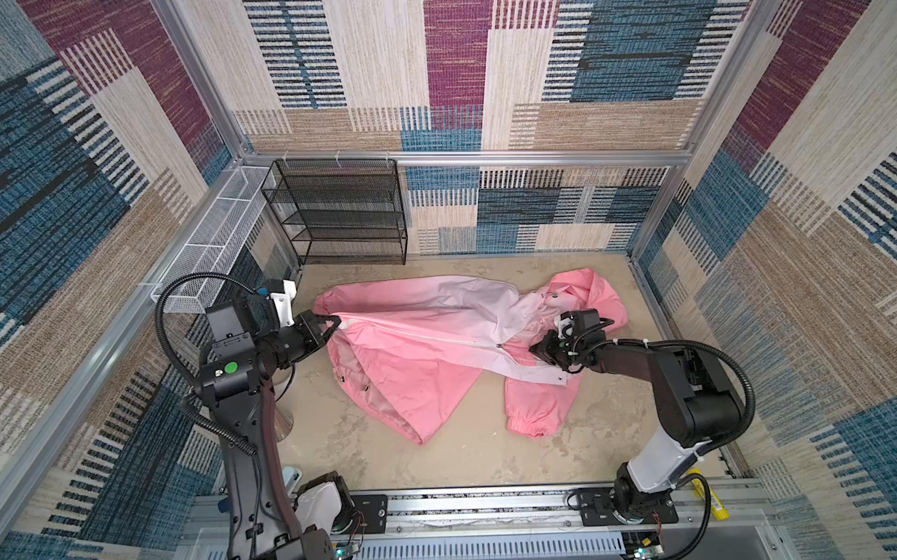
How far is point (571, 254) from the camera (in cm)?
125.9
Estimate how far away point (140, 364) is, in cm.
64.9
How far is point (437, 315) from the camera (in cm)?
90.0
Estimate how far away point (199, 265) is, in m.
0.745
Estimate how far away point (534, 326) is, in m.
0.949
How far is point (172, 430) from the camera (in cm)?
72.1
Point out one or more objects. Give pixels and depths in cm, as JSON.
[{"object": "black wire shelf rack", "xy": [334, 212], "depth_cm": 111.9}]
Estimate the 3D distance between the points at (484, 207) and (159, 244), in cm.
81.5
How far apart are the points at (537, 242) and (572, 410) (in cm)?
58.2
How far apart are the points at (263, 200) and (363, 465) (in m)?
0.690
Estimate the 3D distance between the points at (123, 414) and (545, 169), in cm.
108.8
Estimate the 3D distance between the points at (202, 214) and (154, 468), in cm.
51.7
